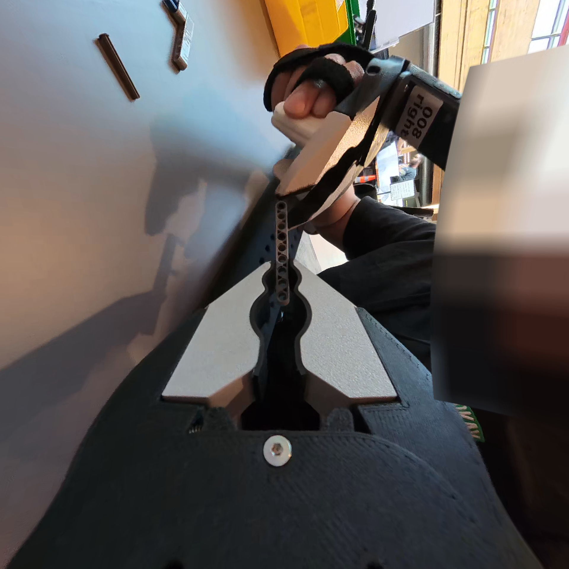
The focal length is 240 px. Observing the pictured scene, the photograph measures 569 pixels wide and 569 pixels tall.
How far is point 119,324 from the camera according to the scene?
0.456 ft

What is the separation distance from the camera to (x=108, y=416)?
0.060m

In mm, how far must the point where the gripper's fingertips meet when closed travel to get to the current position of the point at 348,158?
112

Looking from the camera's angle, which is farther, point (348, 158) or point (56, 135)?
point (348, 158)

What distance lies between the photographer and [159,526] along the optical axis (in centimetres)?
4.1

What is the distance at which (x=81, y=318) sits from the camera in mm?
123

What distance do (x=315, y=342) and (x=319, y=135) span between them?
12.9 centimetres

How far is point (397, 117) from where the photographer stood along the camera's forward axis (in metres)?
0.214

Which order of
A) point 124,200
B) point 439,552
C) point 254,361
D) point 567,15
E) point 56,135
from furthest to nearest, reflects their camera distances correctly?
point 567,15
point 124,200
point 56,135
point 254,361
point 439,552

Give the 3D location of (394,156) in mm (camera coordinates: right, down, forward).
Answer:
(1859, -2164, 4021)

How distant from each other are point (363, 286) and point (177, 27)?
0.321 m

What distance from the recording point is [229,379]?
69 millimetres

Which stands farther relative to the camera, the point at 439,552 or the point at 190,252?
the point at 190,252

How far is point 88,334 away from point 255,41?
1.370 ft

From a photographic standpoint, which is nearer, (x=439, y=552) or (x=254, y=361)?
(x=439, y=552)

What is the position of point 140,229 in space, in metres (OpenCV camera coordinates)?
(-0.094, -0.036, 0.156)

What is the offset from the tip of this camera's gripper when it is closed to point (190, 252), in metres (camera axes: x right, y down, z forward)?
(-0.075, -0.011, 0.040)

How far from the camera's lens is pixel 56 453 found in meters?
0.109

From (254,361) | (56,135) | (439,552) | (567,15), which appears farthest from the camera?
(567,15)

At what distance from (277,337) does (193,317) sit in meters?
0.215

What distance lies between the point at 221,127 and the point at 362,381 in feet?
0.895

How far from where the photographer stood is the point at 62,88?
123 mm

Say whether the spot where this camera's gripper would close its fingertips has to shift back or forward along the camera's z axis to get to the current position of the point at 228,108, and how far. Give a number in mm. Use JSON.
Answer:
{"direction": "forward", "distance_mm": 105}

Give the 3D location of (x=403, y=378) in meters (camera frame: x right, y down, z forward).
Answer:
(0.034, 0.027, 0.069)

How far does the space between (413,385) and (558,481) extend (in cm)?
26.4

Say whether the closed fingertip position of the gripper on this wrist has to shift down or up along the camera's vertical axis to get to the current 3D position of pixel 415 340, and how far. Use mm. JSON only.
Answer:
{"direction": "down", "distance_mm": 79}

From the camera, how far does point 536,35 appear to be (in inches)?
165.57
